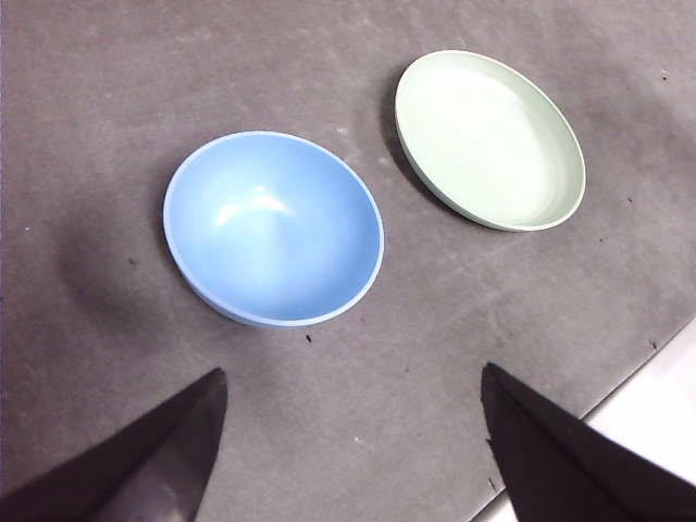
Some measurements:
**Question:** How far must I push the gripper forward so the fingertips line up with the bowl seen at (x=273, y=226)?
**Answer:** ~23.7 cm

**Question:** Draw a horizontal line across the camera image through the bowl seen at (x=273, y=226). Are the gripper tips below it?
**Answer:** yes

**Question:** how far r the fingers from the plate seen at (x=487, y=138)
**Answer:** ~41.3 cm

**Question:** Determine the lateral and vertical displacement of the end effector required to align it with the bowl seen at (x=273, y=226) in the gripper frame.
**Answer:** 6.1 cm to the left, 3.0 cm down

